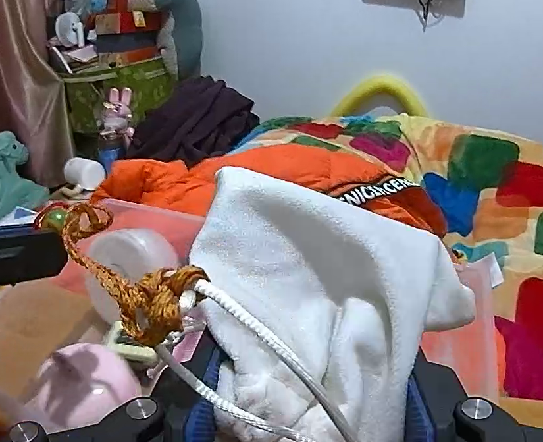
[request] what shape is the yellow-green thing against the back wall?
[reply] It's a curved arch, like an upside-down U.
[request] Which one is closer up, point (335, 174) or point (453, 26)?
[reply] point (335, 174)
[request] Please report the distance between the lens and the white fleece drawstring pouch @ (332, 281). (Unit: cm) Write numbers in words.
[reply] eleven centimetres
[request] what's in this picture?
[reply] A gripper is holding a white fabric item with a cord over a pinkish translucent bin of odds and ends, with orange fabric and a colourful patchwork cover behind it.
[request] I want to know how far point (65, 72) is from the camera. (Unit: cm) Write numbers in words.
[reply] one hundred sixty-four centimetres
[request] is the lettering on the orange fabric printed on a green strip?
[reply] No, the strip with the lettering is black.
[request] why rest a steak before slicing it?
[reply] Resting lets the juices settle back through the meat, so less runs out when you cut it.
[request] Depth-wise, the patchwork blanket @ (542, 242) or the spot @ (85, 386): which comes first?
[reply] the spot @ (85, 386)
